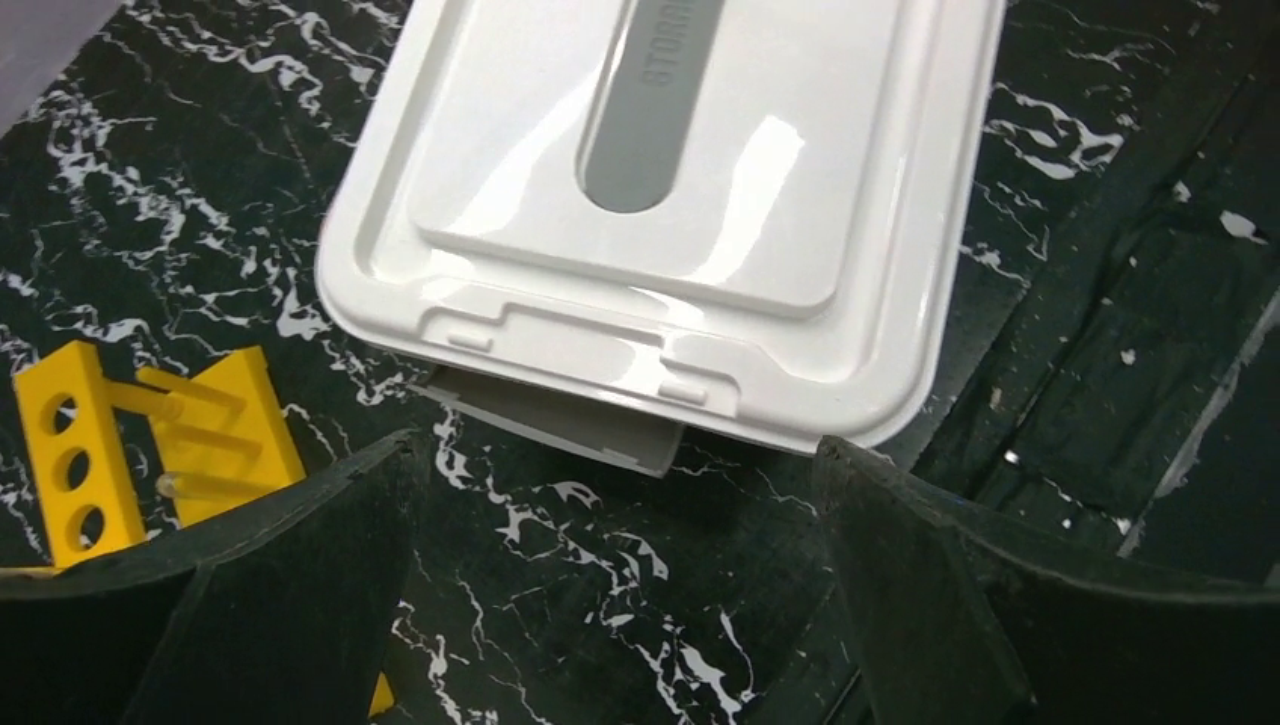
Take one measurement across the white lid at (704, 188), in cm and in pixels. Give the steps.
Physical span ≈ 21.2 cm
Edges: (366, 126), (958, 236)
Span in pixels = √((958 - 366)² + (236 - 126)²) = 602 px
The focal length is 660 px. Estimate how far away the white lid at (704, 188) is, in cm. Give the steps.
Depth = focal length × physical span / span in pixels = 660 × 21.2 / 602 = 23.2 cm
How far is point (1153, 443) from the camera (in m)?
0.311
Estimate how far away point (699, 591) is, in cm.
33.2
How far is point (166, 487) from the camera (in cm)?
30.5
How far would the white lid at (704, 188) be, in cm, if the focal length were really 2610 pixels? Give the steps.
Depth = focal length × physical span / span in pixels = 2610 × 21.2 / 602 = 91.9 cm
